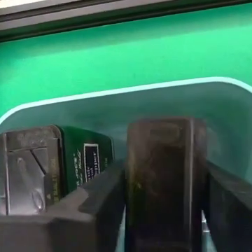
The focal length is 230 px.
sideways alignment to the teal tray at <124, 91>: Left by 19 millimetres
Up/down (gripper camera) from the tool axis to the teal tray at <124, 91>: Up
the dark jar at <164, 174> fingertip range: 25 millimetres
